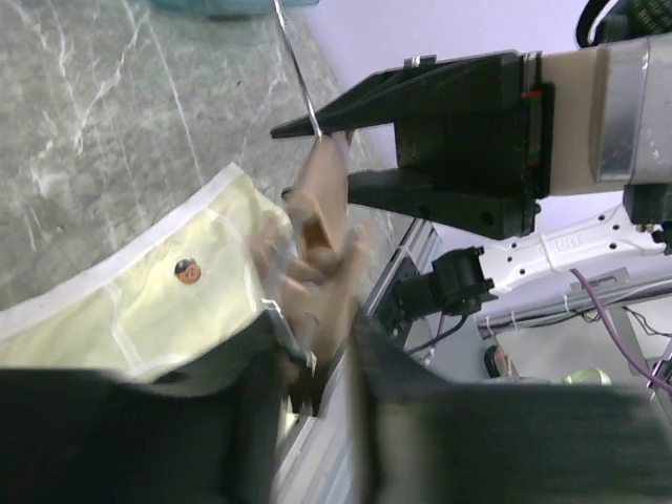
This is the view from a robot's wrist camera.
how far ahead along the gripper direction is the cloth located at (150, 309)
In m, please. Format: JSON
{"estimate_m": 0.083}
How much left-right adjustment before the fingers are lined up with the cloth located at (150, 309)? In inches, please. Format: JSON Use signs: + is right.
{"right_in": -5.3}
